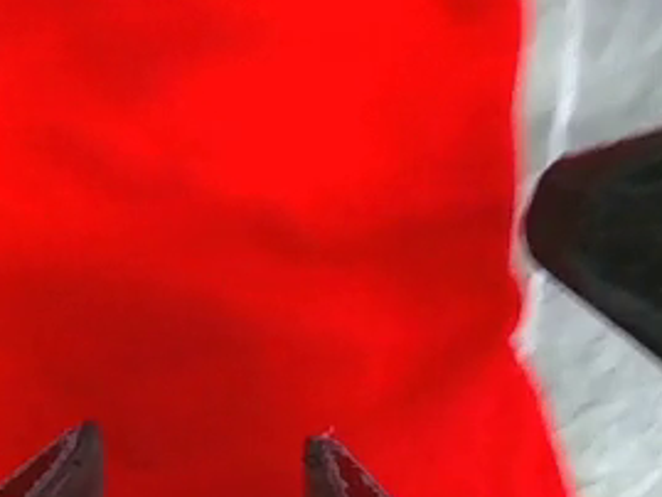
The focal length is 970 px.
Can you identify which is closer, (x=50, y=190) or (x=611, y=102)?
(x=50, y=190)

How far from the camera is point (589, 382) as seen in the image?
255mm

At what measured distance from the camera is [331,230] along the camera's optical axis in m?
0.197

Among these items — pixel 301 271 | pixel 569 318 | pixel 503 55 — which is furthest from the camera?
pixel 569 318

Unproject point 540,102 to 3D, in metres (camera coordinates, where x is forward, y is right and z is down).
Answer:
(0.250, 0.051, -0.036)

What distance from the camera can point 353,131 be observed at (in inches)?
7.91

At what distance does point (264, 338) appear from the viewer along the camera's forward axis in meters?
0.189

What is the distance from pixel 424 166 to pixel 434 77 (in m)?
0.019

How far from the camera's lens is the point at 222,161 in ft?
0.609

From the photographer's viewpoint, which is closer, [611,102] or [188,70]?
[188,70]

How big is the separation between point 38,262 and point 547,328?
0.441 ft

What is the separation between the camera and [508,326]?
21.1 cm

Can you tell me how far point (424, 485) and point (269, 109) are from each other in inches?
3.26

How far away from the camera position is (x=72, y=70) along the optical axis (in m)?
0.173

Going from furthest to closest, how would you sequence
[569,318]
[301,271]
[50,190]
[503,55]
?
[569,318] > [503,55] > [301,271] > [50,190]

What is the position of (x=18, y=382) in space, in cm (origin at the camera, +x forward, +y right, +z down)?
(16.6, -5.6, 2.4)

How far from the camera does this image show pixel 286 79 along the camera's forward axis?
0.192 metres

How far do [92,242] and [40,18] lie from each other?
0.041 meters

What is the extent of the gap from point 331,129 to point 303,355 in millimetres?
46

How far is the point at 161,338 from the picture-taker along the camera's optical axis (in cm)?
17.9

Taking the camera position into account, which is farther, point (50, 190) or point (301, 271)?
point (301, 271)

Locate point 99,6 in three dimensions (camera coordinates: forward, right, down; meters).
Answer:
(0.176, -0.042, -0.044)
